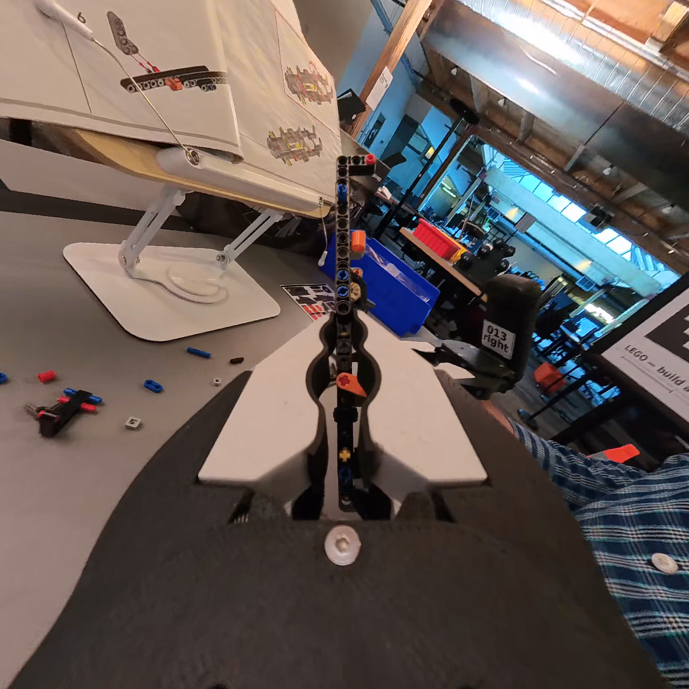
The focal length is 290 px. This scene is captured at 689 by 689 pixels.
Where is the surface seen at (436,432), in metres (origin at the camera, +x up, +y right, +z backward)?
(-0.022, 0.023, -0.074)

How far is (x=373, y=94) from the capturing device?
3777 millimetres

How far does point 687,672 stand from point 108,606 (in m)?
0.26

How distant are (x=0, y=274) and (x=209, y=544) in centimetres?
37.0

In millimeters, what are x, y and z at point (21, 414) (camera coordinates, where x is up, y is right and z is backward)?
(-48, -222, -199)

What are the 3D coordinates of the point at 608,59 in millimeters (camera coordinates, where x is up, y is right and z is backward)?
(2532, 2346, -2570)

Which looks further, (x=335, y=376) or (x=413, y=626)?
(x=335, y=376)

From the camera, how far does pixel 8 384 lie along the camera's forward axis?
0.677ft

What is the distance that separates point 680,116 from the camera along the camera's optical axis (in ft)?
8.19

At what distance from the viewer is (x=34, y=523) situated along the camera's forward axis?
167 millimetres

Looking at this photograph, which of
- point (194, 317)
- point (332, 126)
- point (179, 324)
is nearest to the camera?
point (179, 324)

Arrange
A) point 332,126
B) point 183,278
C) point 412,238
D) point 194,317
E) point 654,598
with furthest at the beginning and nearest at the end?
point 412,238 → point 332,126 → point 183,278 → point 194,317 → point 654,598

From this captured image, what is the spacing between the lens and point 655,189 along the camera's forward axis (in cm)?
314.8

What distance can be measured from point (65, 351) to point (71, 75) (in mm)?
195

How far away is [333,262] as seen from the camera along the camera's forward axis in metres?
0.69

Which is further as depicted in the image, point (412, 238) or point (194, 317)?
point (412, 238)

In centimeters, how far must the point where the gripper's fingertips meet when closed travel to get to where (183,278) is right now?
31.8

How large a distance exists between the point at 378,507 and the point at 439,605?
0.09 m

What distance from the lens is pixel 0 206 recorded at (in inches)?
12.35

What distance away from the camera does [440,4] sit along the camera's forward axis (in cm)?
353.6

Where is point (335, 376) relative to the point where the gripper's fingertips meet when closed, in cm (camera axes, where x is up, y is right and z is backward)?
(-5.4, -1.1, -19.3)

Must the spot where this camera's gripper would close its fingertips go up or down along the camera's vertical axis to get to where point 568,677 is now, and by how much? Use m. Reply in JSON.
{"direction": "down", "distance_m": 0.058}

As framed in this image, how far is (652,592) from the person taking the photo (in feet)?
0.57

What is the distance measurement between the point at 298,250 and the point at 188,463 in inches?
26.82

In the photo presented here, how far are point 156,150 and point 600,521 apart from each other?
1.462 feet

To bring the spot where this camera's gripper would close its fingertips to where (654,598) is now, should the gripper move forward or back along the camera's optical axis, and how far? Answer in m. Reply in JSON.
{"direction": "forward", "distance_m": 0.020}

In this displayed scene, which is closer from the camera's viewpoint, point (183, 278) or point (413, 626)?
point (413, 626)
